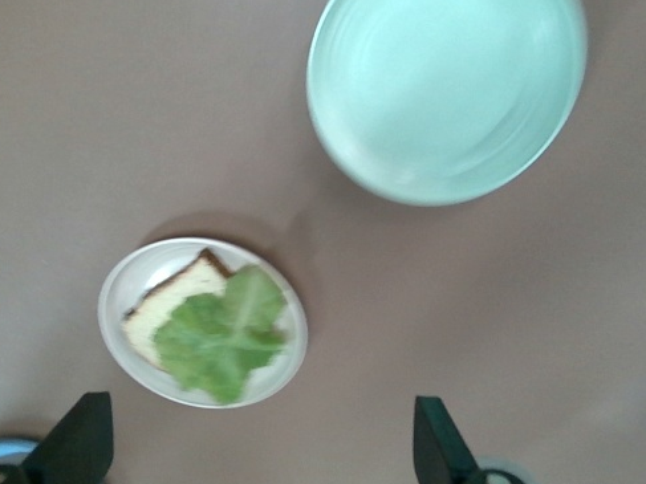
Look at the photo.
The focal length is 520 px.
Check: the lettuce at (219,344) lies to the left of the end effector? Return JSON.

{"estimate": true}

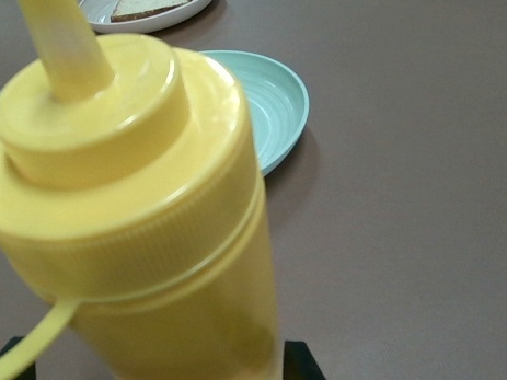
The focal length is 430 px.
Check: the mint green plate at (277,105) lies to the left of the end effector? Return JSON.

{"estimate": false}

